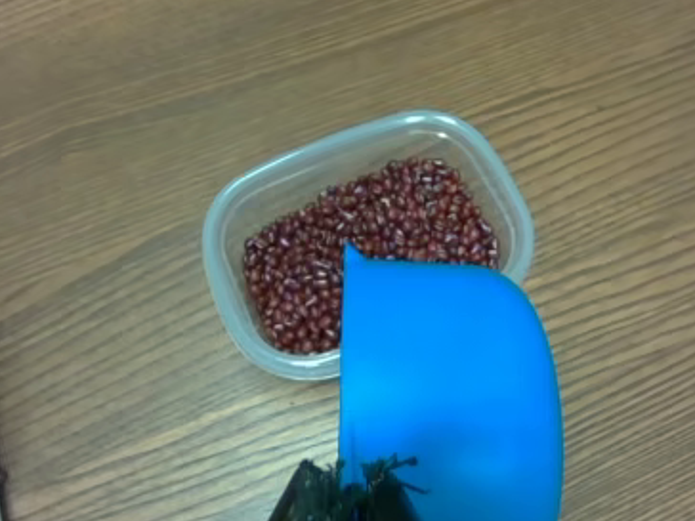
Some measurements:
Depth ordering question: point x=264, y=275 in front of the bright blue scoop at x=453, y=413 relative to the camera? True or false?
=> False.
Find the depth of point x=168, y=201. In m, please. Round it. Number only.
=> 0.40
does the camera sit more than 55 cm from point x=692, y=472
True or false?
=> False.
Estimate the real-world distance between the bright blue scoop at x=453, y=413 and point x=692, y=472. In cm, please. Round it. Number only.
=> 30
